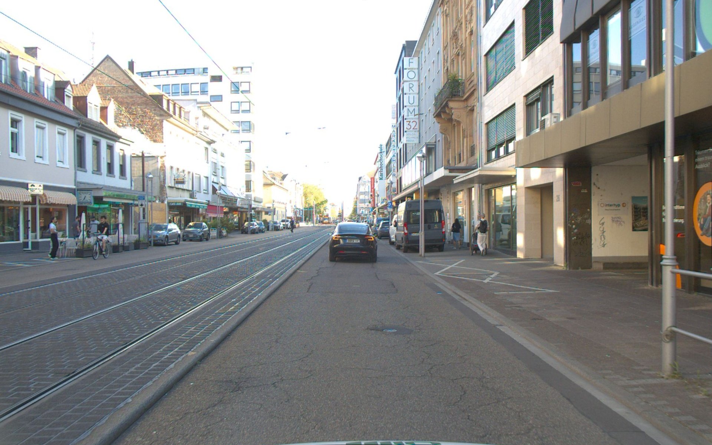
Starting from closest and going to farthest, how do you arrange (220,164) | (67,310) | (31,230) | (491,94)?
(67,310), (491,94), (31,230), (220,164)

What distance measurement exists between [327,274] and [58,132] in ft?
81.2

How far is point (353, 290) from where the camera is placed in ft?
42.8

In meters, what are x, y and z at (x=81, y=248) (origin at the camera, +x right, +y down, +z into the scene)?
(-13.04, 1.31, 27.87)

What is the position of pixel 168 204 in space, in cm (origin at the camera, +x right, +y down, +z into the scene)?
(-1749, -126, 5407)

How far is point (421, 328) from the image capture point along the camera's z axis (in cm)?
857

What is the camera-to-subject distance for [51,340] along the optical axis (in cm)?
736

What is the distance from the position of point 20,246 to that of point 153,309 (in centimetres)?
2448

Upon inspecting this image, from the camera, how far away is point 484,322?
8.94 meters

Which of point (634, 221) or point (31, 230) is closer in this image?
point (634, 221)

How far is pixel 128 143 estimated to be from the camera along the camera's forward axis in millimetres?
44818

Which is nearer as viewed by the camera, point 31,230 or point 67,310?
point 67,310

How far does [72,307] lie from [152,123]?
47.0 m

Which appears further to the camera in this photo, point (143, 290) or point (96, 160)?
point (96, 160)

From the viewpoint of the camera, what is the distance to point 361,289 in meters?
13.3

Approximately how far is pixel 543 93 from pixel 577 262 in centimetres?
615

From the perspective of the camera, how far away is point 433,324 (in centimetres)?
885

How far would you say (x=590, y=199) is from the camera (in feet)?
59.3

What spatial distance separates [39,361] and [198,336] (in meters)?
1.79

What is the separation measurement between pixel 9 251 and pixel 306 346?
27.0 metres

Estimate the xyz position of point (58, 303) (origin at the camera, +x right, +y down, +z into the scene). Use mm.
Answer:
(-5294, 1400, 10451)

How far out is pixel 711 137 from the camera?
37.7 feet

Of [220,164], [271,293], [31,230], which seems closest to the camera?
[271,293]
